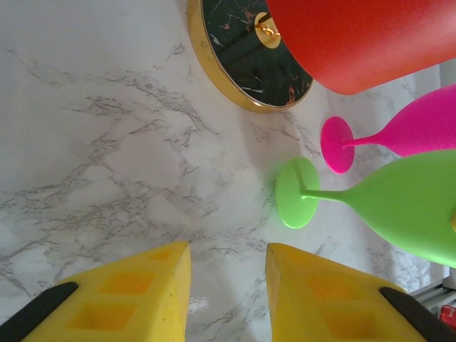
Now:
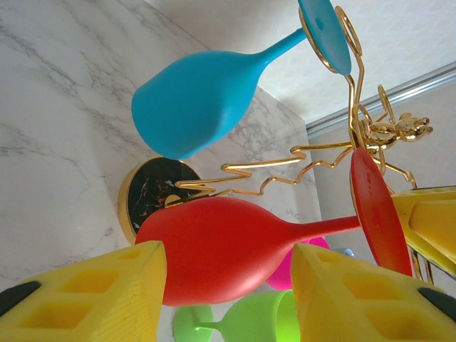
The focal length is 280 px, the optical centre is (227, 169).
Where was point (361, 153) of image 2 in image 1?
moved
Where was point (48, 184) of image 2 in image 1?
out of view
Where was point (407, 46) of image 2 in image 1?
out of view
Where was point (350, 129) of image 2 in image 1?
out of view
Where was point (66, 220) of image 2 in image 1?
[117, 17]
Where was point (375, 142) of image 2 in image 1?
out of view
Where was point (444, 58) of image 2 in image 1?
out of view
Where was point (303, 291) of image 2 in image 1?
on the gripper
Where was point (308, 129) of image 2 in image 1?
out of view
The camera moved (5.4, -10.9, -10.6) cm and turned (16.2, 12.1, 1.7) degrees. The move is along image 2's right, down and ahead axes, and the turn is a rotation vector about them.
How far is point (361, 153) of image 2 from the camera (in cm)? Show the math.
Match in image 1: it moved, so can't triangulate
Depth ≈ 14.4 cm
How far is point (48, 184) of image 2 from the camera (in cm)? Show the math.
Match in image 1: out of view, so can't triangulate
Depth ≈ 31.0 cm
